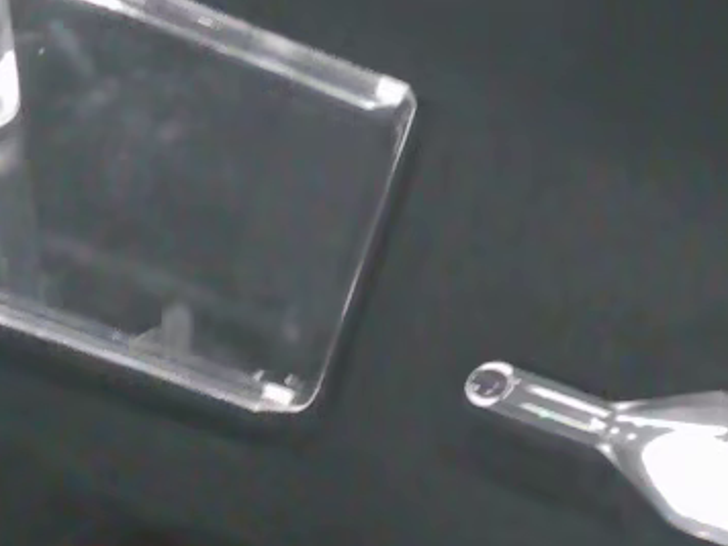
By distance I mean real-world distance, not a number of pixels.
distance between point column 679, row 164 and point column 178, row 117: 14.0cm.
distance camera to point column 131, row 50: 32.9cm.
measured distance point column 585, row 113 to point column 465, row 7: 4.6cm.
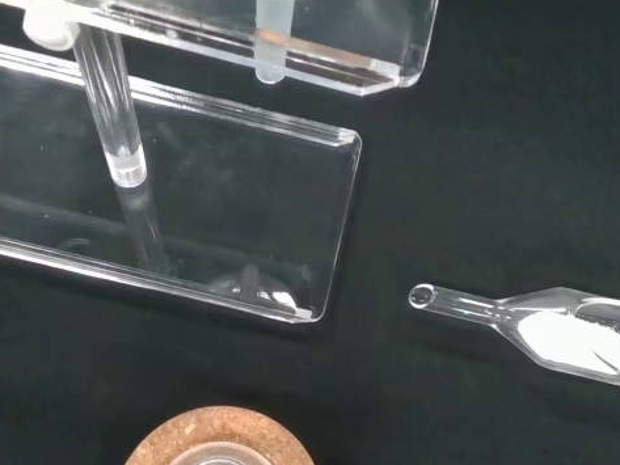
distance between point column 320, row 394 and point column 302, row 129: 12.6cm.
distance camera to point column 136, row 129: 32.5cm.
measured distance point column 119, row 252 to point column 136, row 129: 5.7cm.
